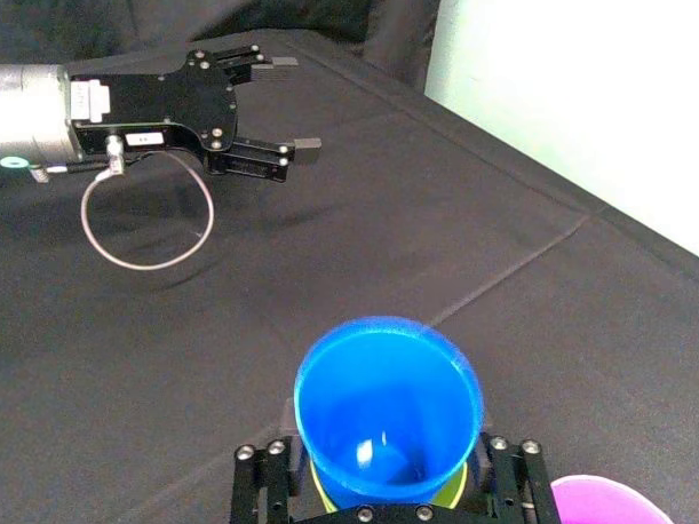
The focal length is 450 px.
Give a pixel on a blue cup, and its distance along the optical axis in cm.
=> 387,407, 18.7 centimetres
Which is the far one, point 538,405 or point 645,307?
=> Point 645,307
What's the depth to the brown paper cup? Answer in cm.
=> Not in this picture
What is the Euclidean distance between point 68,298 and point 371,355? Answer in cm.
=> Roughly 26.7 centimetres
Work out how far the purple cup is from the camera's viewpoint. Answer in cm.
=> Roughly 18.1 centimetres
